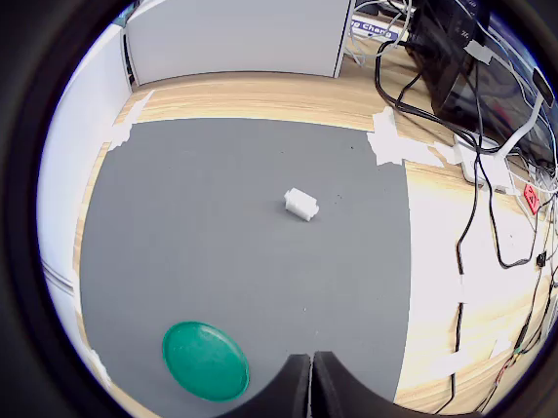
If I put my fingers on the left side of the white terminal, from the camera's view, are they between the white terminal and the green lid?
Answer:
Yes
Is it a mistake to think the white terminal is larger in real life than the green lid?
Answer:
Yes
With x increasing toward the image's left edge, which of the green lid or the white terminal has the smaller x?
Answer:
The white terminal
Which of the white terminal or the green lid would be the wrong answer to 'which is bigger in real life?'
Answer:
The white terminal
